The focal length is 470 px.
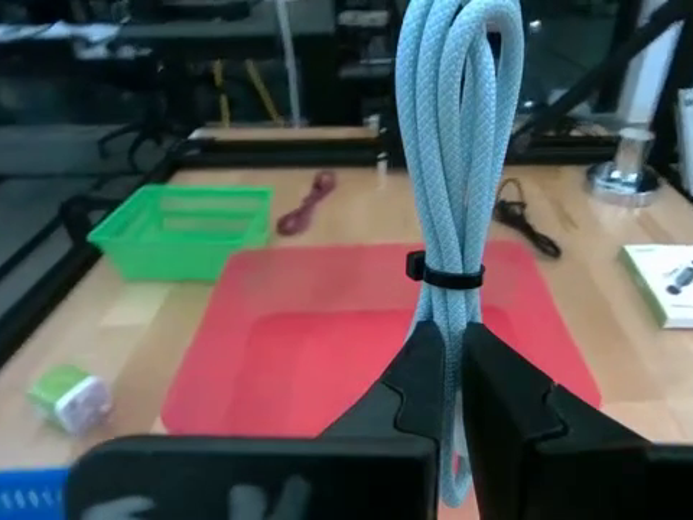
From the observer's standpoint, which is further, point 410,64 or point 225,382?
point 225,382

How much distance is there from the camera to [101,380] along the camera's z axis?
35.3 centimetres

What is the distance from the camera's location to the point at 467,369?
0.09 meters

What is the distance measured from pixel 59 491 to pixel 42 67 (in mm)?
2152

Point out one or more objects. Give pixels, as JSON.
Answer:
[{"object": "bundled pale blue cable", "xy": [452, 130]}]

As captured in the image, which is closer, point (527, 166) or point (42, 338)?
point (42, 338)

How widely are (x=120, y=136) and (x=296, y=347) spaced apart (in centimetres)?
336.3

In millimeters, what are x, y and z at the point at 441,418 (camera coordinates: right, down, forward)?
(13, 22, 64)

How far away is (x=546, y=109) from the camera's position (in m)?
0.65

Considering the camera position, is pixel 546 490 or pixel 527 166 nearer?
pixel 546 490

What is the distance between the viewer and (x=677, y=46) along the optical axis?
572 mm

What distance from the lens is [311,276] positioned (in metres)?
0.42

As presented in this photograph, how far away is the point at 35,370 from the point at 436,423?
0.43 meters

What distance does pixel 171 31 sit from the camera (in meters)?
0.96

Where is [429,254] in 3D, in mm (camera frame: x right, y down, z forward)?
(18, -1, 97)

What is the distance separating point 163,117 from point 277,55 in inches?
94.64

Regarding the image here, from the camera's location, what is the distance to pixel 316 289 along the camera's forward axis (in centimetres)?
42.5

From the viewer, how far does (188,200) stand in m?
0.55
